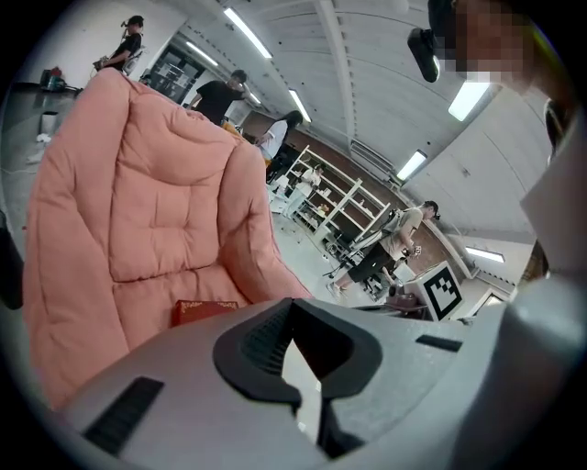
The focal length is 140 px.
The spot at [403, 172] closer than 4 ft to the lens?
1. Yes
2. No
=> 2. No
Tell me the distance from the viewpoint to the book at pixel [204, 311].
1. 1.0 ft
2. 1.7 ft
=> 1. 1.0 ft
Which object lies further away from the lens, the spot at [212, 256] or the spot at [305, 262]?
1. the spot at [212, 256]
2. the spot at [305, 262]
=> 2. the spot at [305, 262]
Compare the depth of the spot at [313, 273] and the spot at [326, 149]. Which is farther?
1. the spot at [313, 273]
2. the spot at [326, 149]
=> 2. the spot at [326, 149]
